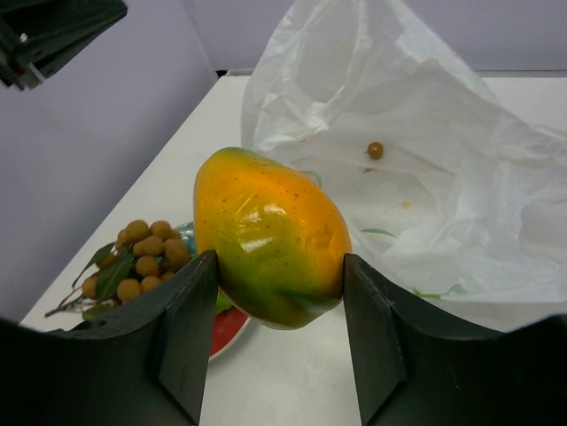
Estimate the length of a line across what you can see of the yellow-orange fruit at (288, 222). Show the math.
Physical size ≈ 5.3 cm
Edges: (219, 261), (330, 200)
Size in the image = √((330 − 219)² + (261 − 200)²) = 127 px
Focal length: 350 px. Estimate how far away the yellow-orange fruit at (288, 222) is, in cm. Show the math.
Distance = focal length × physical size / size in the image = 350 × 5.3 / 127 = 14.6 cm
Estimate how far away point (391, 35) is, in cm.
30.8
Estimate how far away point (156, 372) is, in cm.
7.5
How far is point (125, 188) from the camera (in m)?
0.720
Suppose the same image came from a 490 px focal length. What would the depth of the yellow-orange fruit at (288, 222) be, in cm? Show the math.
Distance = focal length × physical size / size in the image = 490 × 5.3 / 127 = 20.4 cm
